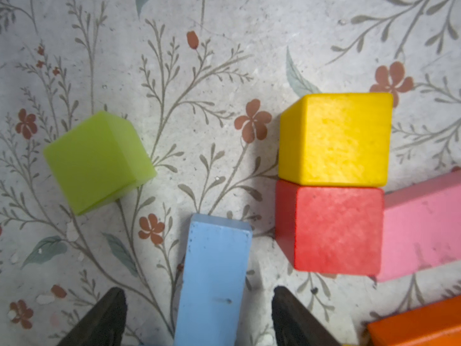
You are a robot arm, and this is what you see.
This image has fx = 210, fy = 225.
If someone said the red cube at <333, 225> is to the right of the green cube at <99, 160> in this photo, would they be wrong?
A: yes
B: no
B: no
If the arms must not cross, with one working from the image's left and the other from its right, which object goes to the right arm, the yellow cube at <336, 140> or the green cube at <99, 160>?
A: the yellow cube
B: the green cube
A: the yellow cube
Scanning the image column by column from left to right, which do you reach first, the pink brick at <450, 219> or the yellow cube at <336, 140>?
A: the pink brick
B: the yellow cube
B: the yellow cube
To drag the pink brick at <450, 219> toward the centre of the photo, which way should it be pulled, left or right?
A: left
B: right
A: left
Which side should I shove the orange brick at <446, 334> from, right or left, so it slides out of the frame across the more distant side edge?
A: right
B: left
A: right
